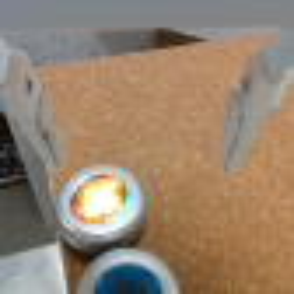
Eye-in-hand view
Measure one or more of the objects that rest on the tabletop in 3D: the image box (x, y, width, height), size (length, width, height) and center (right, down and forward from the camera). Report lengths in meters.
silver round push light: [56, 164, 88, 88], [0.063, 0.061, 0.043], [-0.035, 0.051, 0.285] m

